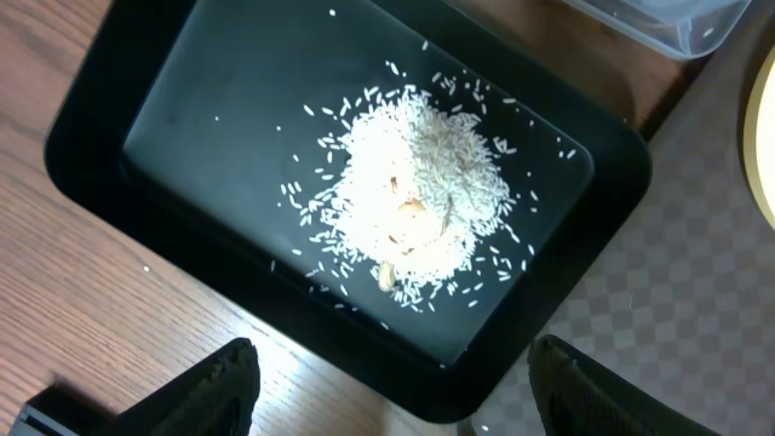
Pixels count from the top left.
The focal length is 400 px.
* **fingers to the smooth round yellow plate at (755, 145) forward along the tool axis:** 13.8 cm.
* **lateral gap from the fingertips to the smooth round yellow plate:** 19.9 cm right.
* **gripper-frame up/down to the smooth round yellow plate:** 1.4 cm up.
